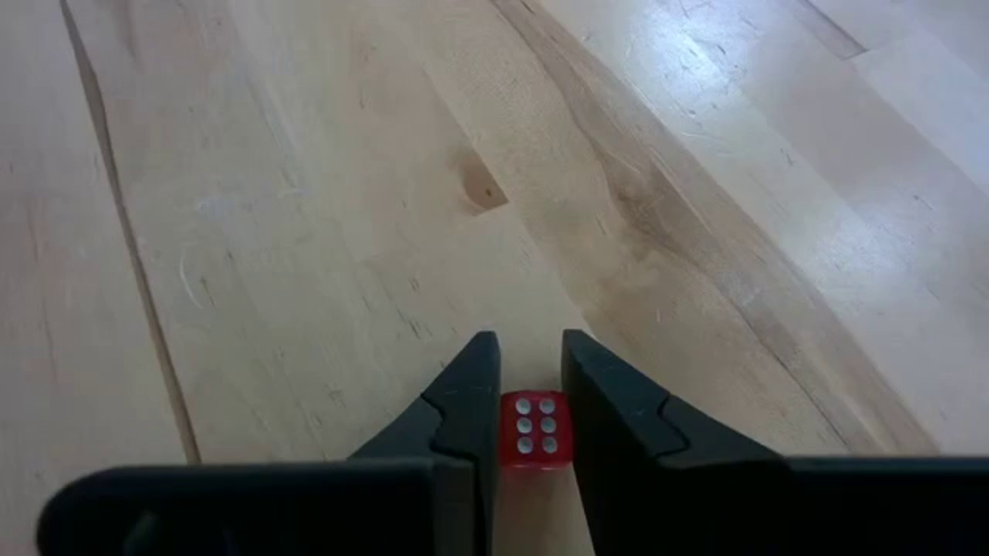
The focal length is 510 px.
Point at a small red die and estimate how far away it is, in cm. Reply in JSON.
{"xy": [536, 433], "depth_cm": 9.5}
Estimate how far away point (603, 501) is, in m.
0.077
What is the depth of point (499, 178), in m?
0.134
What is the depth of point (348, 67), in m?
0.146
